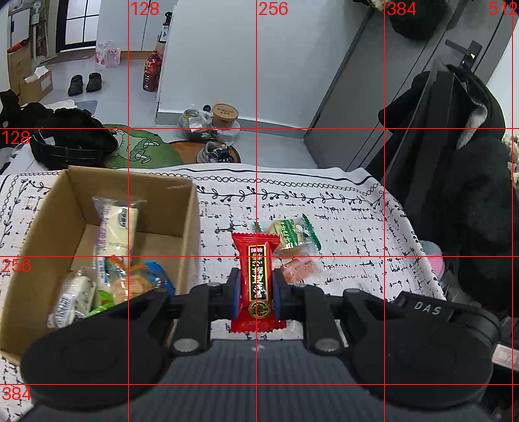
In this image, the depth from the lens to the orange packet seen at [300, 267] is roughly 286mm.
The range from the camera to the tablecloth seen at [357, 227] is 381mm.
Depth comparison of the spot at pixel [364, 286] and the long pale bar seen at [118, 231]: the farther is the spot at pixel [364, 286].
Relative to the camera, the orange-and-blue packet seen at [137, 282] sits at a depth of 187mm.
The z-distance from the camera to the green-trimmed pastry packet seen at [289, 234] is 312mm.
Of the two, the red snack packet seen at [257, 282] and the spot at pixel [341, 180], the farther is the spot at pixel [341, 180].
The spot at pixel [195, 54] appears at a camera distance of 943mm.
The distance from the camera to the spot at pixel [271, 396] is 42mm.
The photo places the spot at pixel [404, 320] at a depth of 63mm.
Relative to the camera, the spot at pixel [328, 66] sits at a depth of 1101mm.
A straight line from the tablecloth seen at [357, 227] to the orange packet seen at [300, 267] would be 156mm long.
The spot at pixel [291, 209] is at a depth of 359mm.
